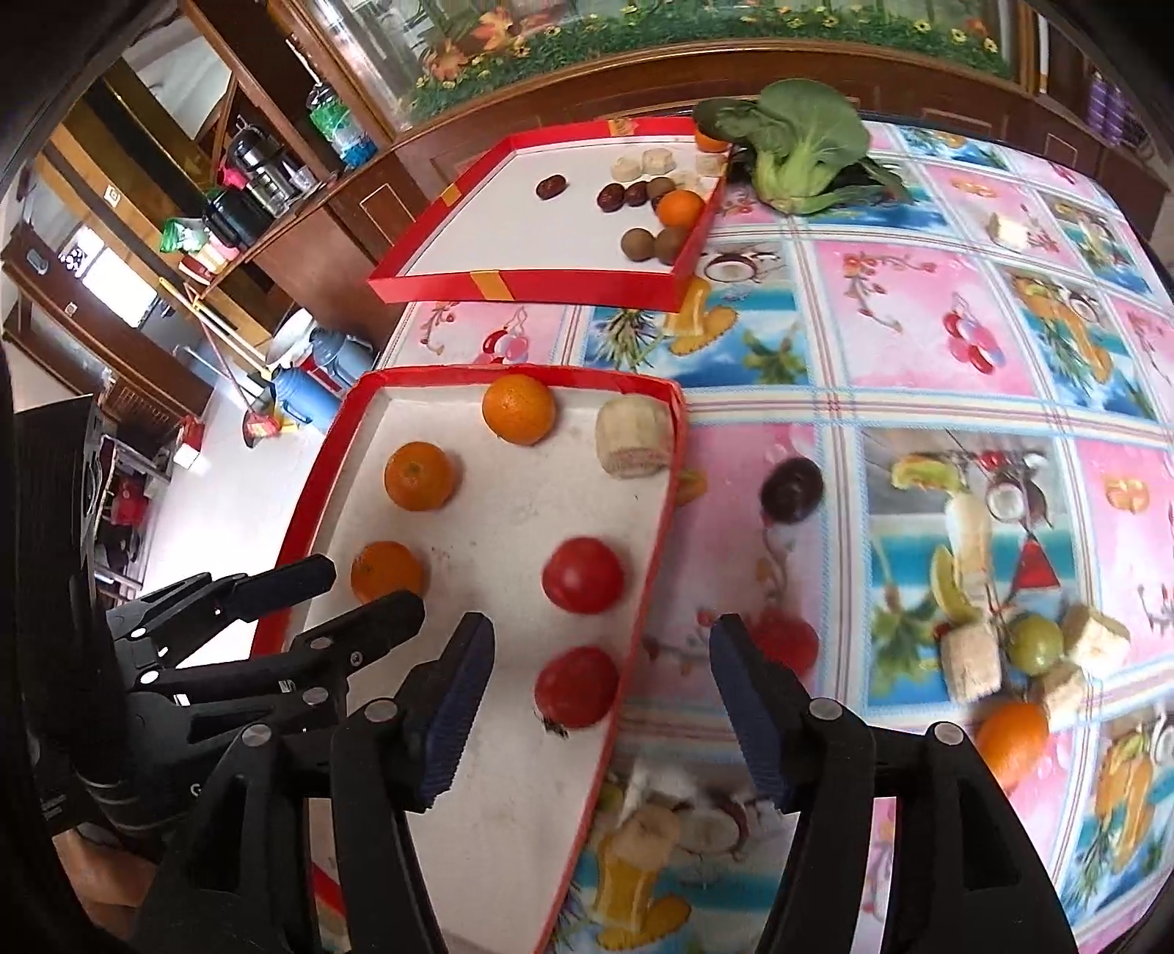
- Between the tomato seen at (580, 574) and the orange seen at (417, 475), which is at greater depth?
- the orange
- Looking at the picture, what's the actual width of the tomato seen at (580, 574) (centimetres)?
- 3.2 cm
